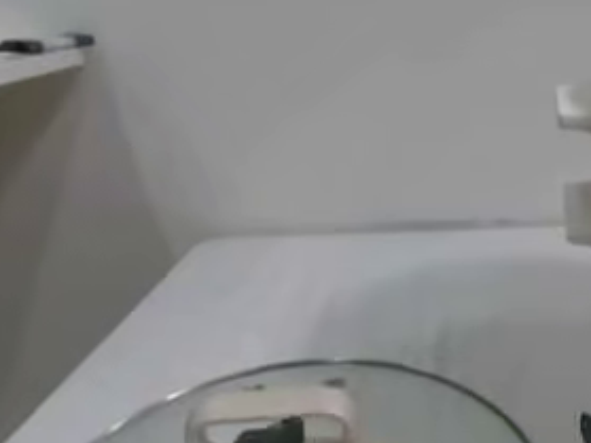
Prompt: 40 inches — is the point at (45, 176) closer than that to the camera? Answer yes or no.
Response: yes

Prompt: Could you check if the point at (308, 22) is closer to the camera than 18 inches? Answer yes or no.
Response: no

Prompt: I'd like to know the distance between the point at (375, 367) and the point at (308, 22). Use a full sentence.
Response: A string stretched from the point at (375, 367) to the point at (308, 22) would measure 14.3 inches.

